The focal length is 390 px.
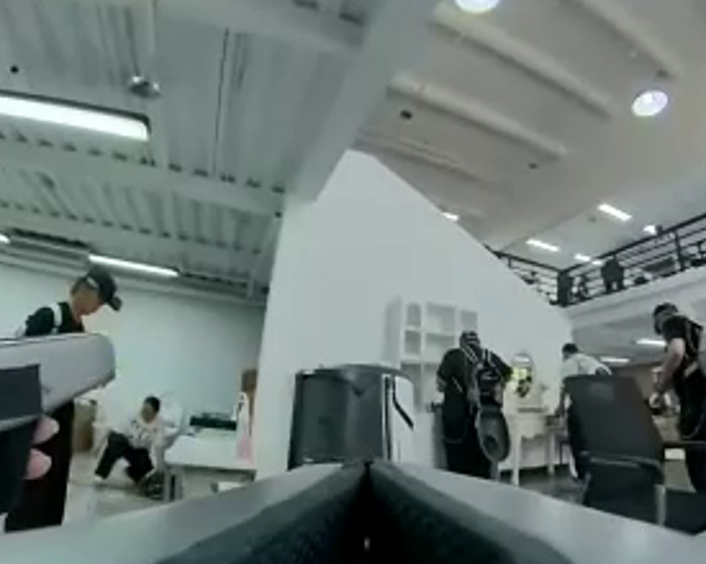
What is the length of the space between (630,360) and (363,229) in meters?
7.047

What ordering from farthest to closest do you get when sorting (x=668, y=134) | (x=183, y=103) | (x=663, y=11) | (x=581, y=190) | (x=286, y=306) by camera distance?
(x=581, y=190) > (x=668, y=134) > (x=663, y=11) > (x=286, y=306) > (x=183, y=103)

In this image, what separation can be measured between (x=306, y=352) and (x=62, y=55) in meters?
2.634

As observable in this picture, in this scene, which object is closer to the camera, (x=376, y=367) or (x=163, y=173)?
(x=376, y=367)

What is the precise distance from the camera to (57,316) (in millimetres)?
1762

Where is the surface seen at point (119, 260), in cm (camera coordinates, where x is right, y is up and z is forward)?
(-302.0, 27.5, 461.8)

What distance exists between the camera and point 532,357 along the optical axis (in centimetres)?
461.3

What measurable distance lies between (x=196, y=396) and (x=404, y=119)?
5.787m

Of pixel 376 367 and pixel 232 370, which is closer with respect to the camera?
pixel 376 367

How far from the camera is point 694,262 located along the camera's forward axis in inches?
201.99

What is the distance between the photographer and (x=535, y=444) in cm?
411.3

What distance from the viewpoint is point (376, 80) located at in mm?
1827

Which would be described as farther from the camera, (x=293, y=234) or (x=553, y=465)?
(x=553, y=465)

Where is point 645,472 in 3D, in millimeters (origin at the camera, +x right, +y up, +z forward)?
(1107, -740, 1164)

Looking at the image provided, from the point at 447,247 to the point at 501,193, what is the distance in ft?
16.532

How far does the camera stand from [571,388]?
5.035ft

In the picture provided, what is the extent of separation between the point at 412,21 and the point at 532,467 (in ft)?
15.537

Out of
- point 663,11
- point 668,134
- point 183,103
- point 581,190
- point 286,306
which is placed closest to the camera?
point 183,103

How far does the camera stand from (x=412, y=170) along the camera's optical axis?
25.864 feet

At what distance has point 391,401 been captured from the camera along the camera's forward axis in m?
2.455

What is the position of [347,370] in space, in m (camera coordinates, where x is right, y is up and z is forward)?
(-0.035, -0.553, 2.379)

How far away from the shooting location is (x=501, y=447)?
3.055m

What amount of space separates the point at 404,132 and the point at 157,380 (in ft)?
19.597
